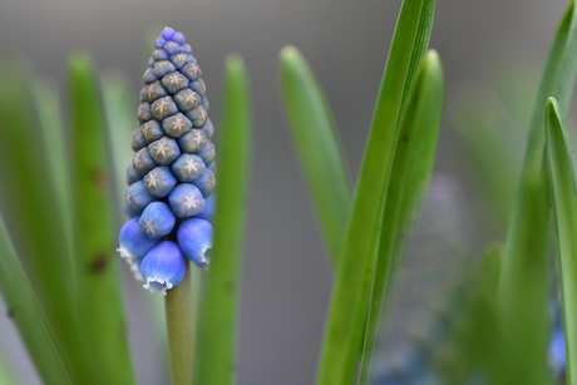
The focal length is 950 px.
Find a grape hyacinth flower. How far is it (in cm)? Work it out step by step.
Location: (171, 169)
Edges: (163, 292), (176, 31)
Size in the image = √((176 - 163)² + (292 - 31)²) = 261 px
Real size ≈ 2.8 cm
Depth = focal length × real size / size in the image = 950 × 2.8 / 261 = 10.2 cm
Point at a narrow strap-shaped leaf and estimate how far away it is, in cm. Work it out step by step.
Location: (317, 147)
Edges: (290, 47), (335, 265)
Size in the image = √((335 - 290)² + (265 - 47)²) = 223 px
Real size ≈ 3.1 cm
Depth = focal length × real size / size in the image = 950 × 3.1 / 223 = 13.2 cm
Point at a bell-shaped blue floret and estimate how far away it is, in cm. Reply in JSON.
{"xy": [163, 267], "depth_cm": 10.1}
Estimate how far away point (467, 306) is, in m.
0.081
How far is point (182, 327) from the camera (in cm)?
10.4
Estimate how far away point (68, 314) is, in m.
0.113
